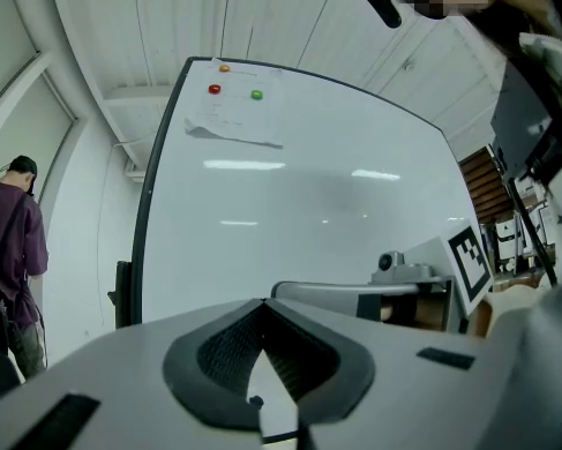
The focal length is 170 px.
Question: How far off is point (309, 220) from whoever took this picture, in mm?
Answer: around 306 mm

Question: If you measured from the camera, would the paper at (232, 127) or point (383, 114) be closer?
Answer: the paper at (232, 127)

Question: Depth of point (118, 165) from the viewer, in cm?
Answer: around 176.9 cm

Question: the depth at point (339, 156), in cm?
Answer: around 37.0 cm

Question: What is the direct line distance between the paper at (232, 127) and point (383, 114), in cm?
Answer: around 52.3 cm

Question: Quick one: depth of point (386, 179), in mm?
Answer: around 397 mm

